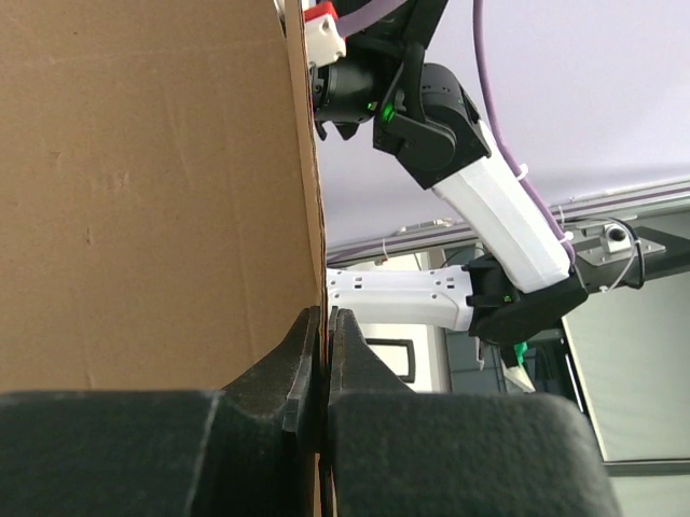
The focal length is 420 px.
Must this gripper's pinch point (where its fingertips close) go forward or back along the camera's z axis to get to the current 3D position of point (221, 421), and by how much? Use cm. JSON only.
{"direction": "back", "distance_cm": 11.2}

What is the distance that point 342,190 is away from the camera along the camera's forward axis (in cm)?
78.4

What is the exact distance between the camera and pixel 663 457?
2.264 m

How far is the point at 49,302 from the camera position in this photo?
5.99 inches

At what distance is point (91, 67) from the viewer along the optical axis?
5.83 inches

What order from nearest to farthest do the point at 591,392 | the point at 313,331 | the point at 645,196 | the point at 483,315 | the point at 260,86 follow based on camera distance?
the point at 313,331
the point at 260,86
the point at 483,315
the point at 645,196
the point at 591,392

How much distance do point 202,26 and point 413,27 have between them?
162 millimetres

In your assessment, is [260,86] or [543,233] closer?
[260,86]

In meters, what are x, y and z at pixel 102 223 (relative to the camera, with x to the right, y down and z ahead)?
(-0.088, -0.014, 0.150)

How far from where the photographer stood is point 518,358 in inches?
101.25

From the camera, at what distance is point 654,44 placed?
0.560 m

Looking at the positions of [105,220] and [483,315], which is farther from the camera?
[483,315]

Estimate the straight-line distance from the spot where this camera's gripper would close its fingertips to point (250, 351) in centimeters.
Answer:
3.2

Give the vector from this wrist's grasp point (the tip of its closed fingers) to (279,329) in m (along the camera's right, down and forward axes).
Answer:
(-0.018, 0.005, 0.004)

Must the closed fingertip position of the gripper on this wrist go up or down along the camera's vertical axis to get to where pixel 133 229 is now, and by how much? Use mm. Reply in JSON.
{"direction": "up", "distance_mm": 31}

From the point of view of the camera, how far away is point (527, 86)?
60.8 centimetres

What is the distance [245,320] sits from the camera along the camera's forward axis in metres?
0.152

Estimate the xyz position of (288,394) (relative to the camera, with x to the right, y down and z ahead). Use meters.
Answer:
(-0.011, 0.023, 0.074)

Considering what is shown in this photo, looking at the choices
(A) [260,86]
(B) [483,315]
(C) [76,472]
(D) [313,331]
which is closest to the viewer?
(C) [76,472]

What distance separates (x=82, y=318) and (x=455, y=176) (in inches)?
10.56

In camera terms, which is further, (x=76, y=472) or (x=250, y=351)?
(x=250, y=351)

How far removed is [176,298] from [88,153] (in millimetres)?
61

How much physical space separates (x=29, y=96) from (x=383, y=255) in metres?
0.747

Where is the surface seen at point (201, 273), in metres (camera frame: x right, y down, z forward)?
(-0.053, 0.003, 0.151)

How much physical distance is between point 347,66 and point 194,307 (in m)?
0.201

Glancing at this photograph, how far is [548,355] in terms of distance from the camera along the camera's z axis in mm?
2821

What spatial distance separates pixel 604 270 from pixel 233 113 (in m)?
0.712
